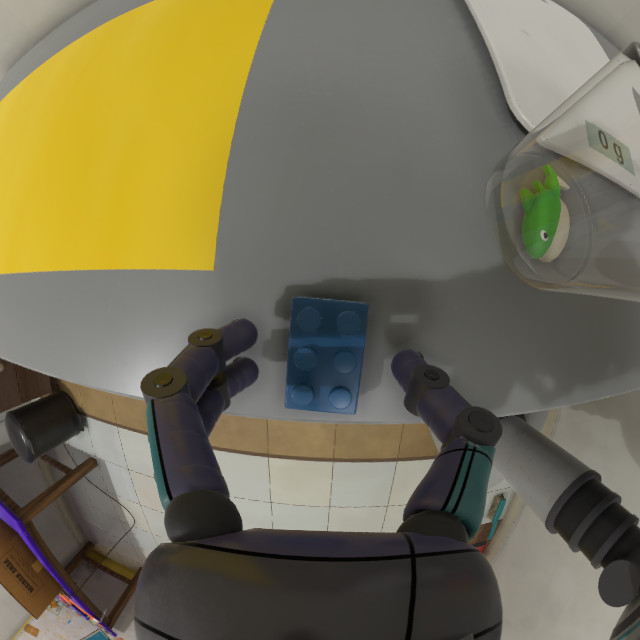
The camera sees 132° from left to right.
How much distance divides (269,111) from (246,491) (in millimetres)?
1189

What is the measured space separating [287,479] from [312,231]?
41.58 inches

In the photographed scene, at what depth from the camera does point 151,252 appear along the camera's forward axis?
0.106m

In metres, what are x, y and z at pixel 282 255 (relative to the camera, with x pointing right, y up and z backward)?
(-0.015, 0.025, -0.105)

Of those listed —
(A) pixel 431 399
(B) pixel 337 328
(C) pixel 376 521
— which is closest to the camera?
(A) pixel 431 399

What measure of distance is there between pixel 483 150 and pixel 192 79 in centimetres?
15.3

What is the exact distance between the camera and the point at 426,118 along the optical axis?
0.318 ft

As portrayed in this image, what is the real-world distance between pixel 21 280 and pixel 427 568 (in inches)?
9.66

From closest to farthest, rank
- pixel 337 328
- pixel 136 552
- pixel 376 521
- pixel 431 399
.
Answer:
pixel 431 399, pixel 337 328, pixel 376 521, pixel 136 552

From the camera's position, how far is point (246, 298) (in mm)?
107

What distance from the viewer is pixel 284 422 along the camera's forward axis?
2.979ft

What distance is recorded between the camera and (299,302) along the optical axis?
9.2cm

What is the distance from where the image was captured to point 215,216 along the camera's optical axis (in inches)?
4.09

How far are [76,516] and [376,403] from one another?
2.420 meters

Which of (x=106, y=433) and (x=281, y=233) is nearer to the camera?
(x=281, y=233)

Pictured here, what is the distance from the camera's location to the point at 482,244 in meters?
0.102

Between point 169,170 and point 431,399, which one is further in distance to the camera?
point 169,170

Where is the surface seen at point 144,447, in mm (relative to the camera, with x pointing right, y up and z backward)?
(-761, -553, -945)

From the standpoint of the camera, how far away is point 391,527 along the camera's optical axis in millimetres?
950

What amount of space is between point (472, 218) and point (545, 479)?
0.586 meters

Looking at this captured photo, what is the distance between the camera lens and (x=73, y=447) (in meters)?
0.975

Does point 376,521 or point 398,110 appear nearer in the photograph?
point 398,110

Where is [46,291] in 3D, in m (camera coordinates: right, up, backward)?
(-0.168, 0.018, -0.110)
